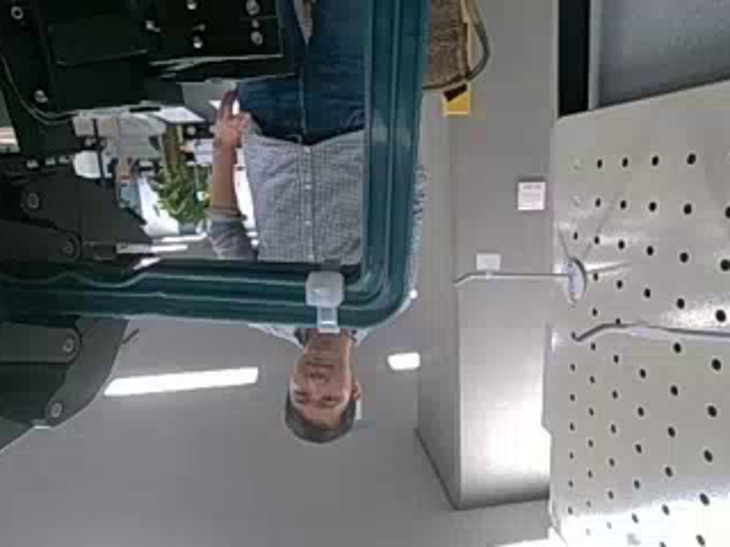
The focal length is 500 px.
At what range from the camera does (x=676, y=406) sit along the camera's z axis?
0.317m

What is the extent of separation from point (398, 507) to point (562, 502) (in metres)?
2.468

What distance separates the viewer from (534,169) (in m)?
2.196

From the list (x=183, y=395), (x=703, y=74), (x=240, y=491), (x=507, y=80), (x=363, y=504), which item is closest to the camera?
(x=703, y=74)

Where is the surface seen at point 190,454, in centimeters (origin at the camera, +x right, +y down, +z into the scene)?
(-118.4, 123.3, 329.9)

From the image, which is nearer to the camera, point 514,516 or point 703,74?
point 703,74

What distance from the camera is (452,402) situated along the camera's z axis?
8.016 feet

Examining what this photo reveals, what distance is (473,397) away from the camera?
233.1cm

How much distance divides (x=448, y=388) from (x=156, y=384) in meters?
2.915

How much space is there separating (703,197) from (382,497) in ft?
9.260

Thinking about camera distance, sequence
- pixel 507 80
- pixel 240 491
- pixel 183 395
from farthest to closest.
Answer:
pixel 183 395 → pixel 240 491 → pixel 507 80

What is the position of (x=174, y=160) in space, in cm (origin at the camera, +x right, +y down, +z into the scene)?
(-279.8, -166.2, 719.7)

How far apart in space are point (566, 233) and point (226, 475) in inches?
123.29

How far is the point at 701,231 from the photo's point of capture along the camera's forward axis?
0.939 feet

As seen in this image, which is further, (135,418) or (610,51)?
(135,418)

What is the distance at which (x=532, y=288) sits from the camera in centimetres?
226.2

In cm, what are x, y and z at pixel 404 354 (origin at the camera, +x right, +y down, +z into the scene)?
(35.1, 72.2, 441.2)

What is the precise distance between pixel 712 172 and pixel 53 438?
432.3 centimetres

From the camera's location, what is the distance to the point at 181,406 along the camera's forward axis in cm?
389.9

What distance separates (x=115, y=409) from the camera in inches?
153.54

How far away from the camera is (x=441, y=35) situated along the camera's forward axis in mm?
1798

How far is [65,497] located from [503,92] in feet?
11.027

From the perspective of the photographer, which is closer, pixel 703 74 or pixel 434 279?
pixel 703 74
